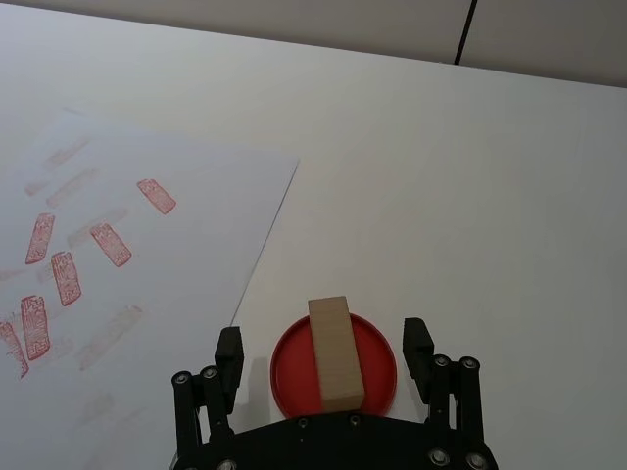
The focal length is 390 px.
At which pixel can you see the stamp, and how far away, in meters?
(331, 352), 0.164 meters

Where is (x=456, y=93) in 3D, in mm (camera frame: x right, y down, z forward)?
(113, -113, 304)

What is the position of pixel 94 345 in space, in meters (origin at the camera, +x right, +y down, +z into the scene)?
(-0.124, 0.062, 0.216)

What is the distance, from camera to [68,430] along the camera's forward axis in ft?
0.636

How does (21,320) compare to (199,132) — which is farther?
(199,132)

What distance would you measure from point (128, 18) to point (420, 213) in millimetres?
374

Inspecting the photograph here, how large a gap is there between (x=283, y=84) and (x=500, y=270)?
0.221 metres

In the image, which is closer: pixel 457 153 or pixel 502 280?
pixel 502 280

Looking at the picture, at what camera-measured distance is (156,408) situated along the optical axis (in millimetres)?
197

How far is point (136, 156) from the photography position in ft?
0.948

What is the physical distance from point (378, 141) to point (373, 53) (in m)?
0.119

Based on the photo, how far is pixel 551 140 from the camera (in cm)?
27.5

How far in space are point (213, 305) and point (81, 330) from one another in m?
0.077

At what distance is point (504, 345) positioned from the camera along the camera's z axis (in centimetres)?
20.7

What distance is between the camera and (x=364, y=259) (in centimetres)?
23.7

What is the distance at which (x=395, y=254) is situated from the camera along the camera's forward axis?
0.238m

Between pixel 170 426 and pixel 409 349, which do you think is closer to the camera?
pixel 409 349

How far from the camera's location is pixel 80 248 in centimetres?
25.0
